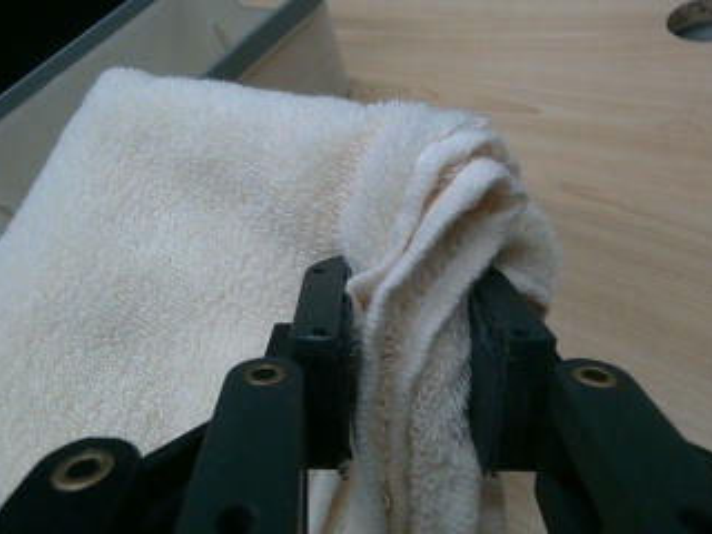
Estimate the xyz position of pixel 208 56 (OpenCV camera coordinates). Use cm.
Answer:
(-13.8, -19.6, 44.9)

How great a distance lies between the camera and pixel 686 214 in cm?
22.0

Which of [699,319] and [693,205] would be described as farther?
[693,205]

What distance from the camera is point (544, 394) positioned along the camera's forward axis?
2.83 inches

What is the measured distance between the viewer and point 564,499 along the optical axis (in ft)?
0.214

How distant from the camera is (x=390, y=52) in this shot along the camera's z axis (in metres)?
0.385

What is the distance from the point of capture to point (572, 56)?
0.310m

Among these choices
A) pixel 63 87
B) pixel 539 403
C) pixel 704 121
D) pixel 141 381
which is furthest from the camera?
pixel 63 87

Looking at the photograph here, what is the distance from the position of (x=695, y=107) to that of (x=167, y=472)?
0.989ft

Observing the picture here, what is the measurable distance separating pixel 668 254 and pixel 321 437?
19.9 cm

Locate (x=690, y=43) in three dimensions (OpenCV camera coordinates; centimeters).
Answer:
(19.8, -13.2, 28.3)

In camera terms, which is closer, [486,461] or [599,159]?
[486,461]

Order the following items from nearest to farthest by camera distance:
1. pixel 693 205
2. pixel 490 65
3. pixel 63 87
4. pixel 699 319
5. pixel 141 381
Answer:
1. pixel 141 381
2. pixel 699 319
3. pixel 693 205
4. pixel 490 65
5. pixel 63 87

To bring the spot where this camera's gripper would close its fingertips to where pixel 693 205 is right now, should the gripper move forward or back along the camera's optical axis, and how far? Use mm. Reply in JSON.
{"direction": "forward", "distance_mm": 109}

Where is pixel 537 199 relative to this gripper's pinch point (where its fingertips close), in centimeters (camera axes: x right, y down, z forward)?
(8.6, -4.2, 14.0)

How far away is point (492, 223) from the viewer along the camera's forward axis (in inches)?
3.37

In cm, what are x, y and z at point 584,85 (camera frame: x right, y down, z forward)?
(13.9, -11.0, 29.2)

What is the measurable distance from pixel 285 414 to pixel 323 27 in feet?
1.011

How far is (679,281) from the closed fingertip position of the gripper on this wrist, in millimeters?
157

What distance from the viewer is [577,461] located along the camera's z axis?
0.193ft

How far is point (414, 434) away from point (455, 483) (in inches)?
0.42

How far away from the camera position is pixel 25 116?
1.202 feet

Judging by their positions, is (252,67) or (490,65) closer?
(252,67)

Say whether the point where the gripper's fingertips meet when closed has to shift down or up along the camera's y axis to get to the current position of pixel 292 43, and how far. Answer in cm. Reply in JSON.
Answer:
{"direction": "up", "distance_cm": 14.5}

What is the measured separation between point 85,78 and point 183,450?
414 mm

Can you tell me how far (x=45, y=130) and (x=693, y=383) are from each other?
447mm

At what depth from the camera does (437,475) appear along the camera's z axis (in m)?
0.081
